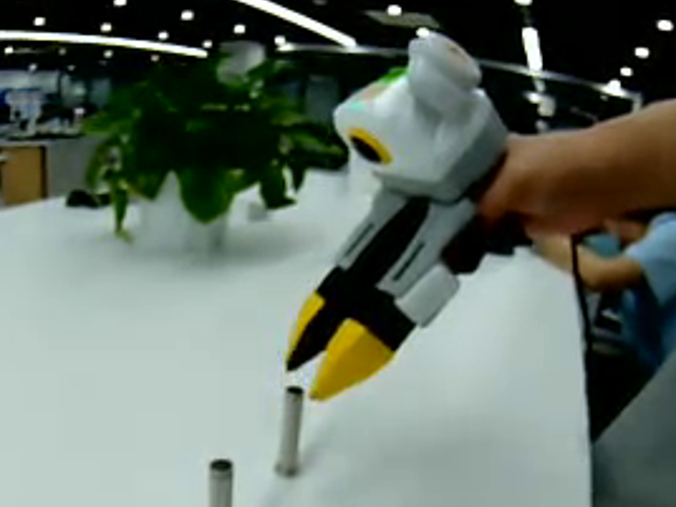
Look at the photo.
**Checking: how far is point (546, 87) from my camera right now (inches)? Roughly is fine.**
The camera is 234 inches from point (546, 87).

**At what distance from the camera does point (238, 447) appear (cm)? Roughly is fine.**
Maybe 33 centimetres.

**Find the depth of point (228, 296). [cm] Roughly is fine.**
Estimated at 61 centimetres.

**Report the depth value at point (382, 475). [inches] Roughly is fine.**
It's 13 inches away.

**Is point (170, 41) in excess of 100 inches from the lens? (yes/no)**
Yes

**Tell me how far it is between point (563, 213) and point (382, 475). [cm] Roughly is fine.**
Close to 20 centimetres.

